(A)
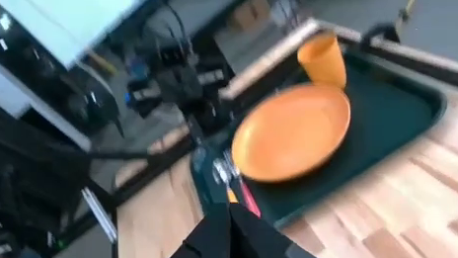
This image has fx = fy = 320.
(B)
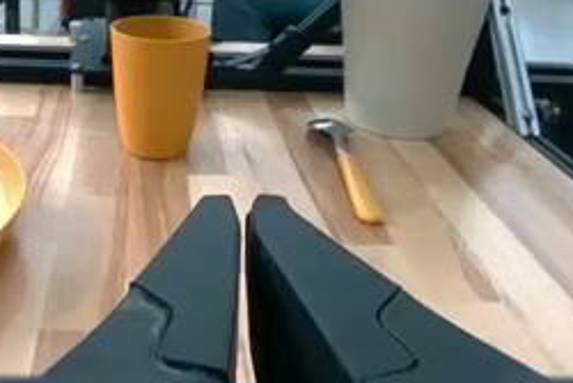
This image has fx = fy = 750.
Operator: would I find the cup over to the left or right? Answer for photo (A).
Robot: right
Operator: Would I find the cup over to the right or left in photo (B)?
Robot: left
